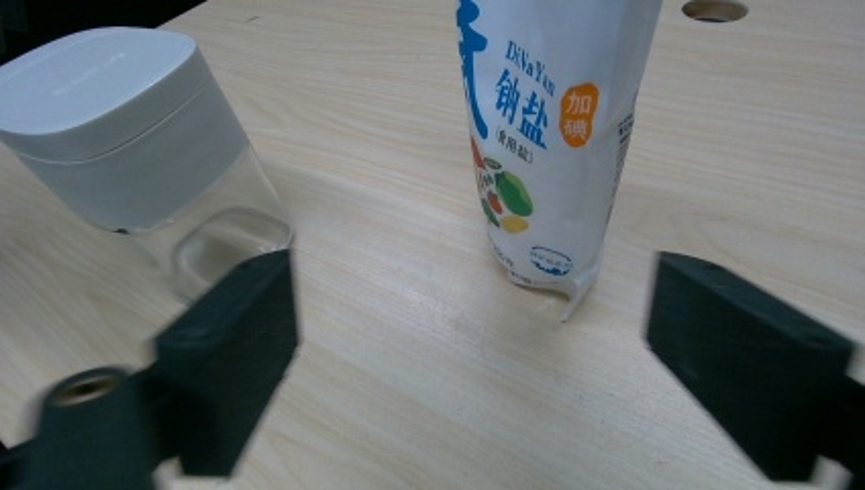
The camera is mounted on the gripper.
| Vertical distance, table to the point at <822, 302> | 0.0cm |
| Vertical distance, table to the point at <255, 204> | 4.0cm |
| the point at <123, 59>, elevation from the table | 11.5cm |
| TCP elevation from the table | 9.5cm |
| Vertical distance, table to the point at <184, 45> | 11.5cm |
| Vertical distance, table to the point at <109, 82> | 11.5cm |
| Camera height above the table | 18.5cm |
